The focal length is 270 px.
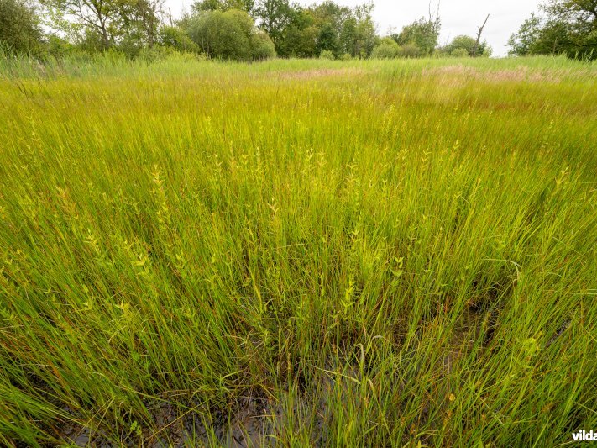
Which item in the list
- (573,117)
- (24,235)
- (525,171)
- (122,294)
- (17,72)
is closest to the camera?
(122,294)

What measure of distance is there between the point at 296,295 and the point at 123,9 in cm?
2878

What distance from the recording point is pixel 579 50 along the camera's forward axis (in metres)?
23.8

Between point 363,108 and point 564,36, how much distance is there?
3520 centimetres

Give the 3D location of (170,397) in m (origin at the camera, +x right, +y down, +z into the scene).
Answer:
(-0.50, 0.68, 1.04)

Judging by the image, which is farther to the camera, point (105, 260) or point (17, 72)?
point (17, 72)

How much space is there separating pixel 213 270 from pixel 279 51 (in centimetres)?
4372

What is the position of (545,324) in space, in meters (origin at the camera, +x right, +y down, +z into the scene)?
(1.02, 0.41, 1.09)

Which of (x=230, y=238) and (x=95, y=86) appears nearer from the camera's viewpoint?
(x=230, y=238)

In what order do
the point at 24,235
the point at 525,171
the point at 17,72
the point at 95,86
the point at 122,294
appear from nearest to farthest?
1. the point at 122,294
2. the point at 24,235
3. the point at 525,171
4. the point at 95,86
5. the point at 17,72

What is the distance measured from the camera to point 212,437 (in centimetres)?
88

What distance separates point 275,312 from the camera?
1173 mm

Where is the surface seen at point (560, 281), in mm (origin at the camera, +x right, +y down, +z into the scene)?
(1166, 258, 1169)

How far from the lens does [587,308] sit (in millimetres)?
1090

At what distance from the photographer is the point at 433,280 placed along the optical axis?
4.11ft

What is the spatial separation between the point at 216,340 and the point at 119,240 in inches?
24.3

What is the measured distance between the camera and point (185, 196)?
5.49ft

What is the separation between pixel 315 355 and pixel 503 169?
6.69ft

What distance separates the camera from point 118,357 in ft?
3.39

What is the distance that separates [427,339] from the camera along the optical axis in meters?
1.02

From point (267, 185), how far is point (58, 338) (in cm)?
129

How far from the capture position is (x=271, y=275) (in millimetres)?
1329

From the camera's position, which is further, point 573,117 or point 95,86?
point 95,86
